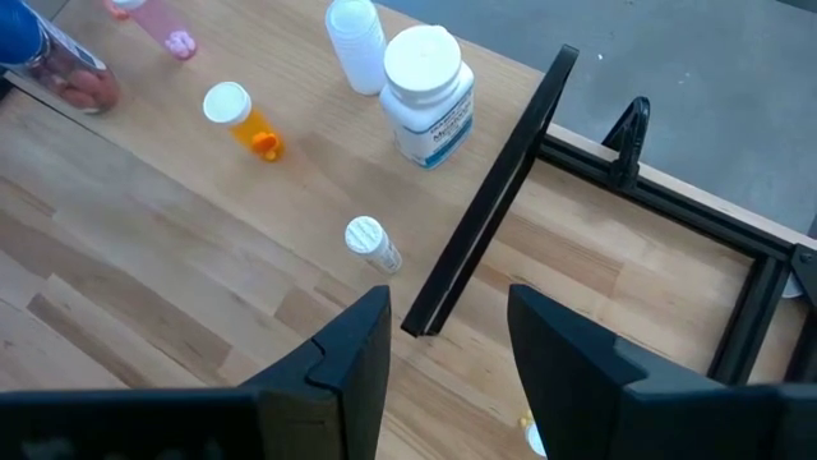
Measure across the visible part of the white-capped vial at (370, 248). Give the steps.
Real size ≈ 1.6 cm
Edge pixels: (363, 257), (385, 234)
Size in the image = √((385 - 363)² + (257 - 234)²) = 32 px
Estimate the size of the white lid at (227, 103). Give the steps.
Real size ≈ 2.8 cm
Edge pixels: (203, 103), (250, 103)
Size in the image = 250 - 203 = 47 px
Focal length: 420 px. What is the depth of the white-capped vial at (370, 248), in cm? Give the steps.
Depth = focal length · real size / size in the image = 420 · 1.6 / 32 = 21.0 cm
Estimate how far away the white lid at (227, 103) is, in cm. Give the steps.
Depth = focal length · real size / size in the image = 420 · 2.8 / 47 = 25.0 cm
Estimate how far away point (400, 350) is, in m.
0.40
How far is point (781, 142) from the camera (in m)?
1.28
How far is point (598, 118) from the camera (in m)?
1.35
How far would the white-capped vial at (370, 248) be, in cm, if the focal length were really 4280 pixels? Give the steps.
Depth = focal length · real size / size in the image = 4280 · 1.6 / 32 = 214.0 cm
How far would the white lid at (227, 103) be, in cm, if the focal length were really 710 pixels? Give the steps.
Depth = focal length · real size / size in the image = 710 · 2.8 / 47 = 42.3 cm
